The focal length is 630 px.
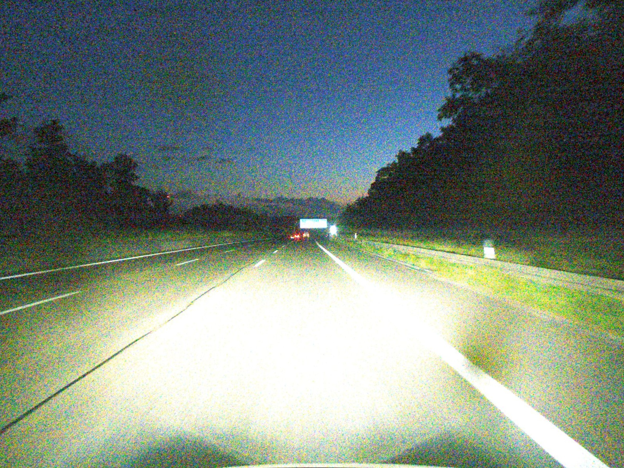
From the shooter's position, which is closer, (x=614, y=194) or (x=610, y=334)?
(x=610, y=334)

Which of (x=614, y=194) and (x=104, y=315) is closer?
(x=104, y=315)

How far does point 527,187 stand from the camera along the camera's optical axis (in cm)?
2351

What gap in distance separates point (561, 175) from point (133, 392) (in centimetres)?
1795

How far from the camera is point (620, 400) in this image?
5.90 meters

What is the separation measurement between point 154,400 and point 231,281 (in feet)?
44.1

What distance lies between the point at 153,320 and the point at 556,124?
17744mm

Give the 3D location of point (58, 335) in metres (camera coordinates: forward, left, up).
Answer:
(9.34, 3.76, -1.44)

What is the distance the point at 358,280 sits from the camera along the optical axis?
19799mm

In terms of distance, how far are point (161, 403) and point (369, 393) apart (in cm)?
194

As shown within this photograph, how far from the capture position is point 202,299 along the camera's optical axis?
46.7 feet

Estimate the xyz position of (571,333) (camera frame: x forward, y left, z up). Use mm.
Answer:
(9819, -4045, -1476)

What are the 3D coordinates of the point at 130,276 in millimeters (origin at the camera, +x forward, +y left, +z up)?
(20869, 6010, -1352)

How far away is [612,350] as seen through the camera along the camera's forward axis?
848 centimetres

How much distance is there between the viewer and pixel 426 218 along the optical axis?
136ft

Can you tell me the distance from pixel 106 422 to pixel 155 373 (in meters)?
1.76

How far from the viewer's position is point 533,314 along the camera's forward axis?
1210cm

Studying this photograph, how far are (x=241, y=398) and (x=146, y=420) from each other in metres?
1.00

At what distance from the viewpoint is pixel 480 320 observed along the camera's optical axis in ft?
36.7

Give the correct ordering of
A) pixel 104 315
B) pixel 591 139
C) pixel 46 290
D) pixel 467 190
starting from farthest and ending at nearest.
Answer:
pixel 467 190
pixel 591 139
pixel 46 290
pixel 104 315

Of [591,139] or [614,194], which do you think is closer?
[614,194]

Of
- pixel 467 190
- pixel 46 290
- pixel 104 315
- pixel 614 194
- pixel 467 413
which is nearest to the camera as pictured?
pixel 467 413

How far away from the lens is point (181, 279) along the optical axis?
20178 millimetres
